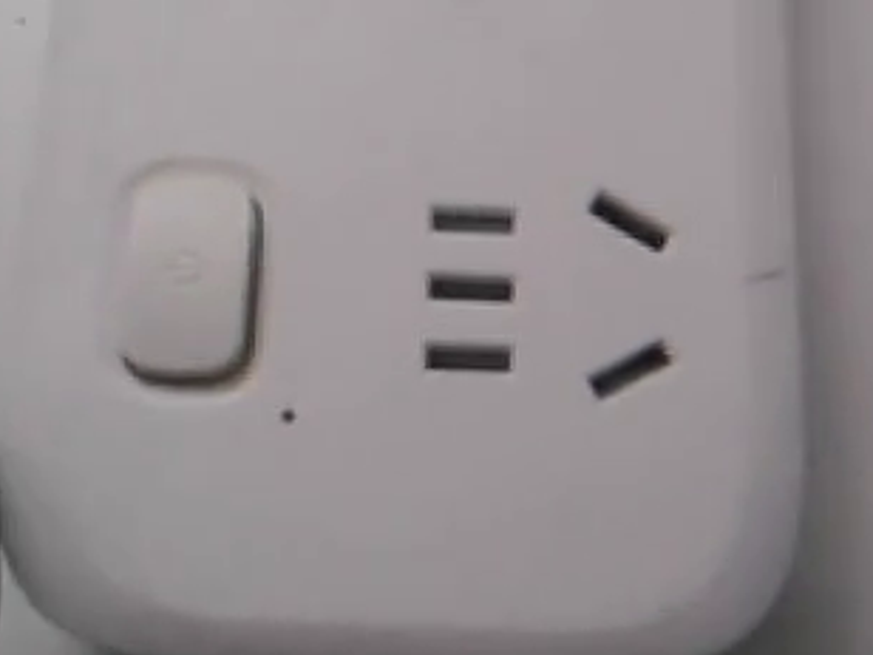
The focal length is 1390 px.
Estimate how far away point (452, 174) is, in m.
0.128
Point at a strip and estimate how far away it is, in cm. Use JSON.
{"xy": [426, 154], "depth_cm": 12.9}
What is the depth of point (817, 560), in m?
0.147
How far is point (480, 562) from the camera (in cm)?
11.8
